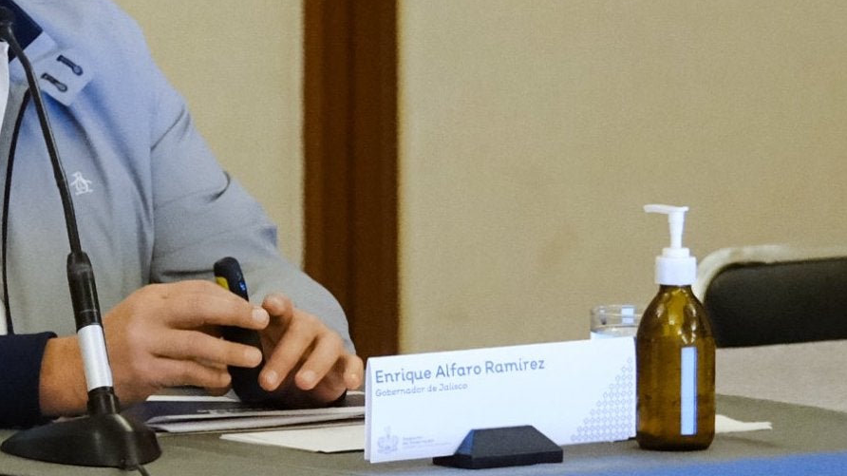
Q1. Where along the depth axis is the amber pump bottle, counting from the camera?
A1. about 7.7 feet

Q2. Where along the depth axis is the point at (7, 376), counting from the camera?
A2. about 8.5 feet

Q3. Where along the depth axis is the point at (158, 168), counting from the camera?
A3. about 10.3 feet

